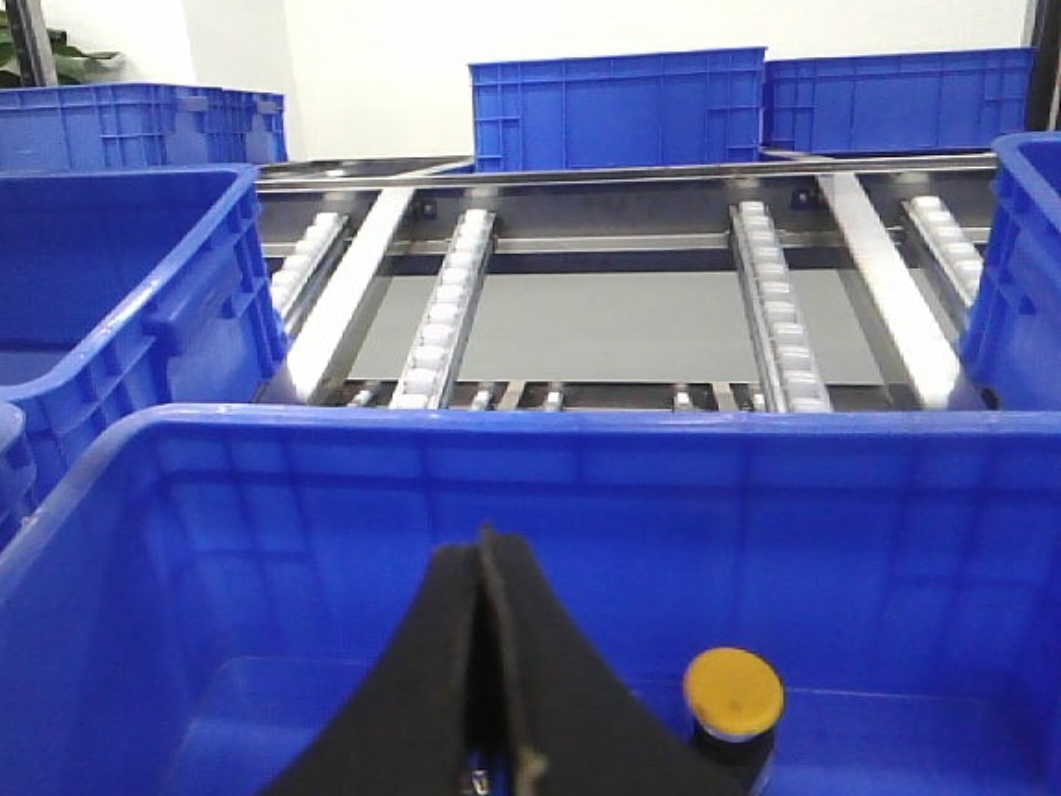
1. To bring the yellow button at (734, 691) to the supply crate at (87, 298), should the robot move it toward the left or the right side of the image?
Left.
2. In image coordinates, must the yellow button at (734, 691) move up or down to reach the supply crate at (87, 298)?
Up.
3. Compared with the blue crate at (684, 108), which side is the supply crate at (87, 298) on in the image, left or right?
Left.
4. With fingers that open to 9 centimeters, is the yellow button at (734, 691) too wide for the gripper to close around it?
Nope.
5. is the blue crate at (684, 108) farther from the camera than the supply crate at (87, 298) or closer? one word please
Farther.
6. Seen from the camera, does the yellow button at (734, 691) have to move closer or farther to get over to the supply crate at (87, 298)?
Farther.
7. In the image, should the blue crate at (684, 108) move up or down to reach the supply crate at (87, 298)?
Down.
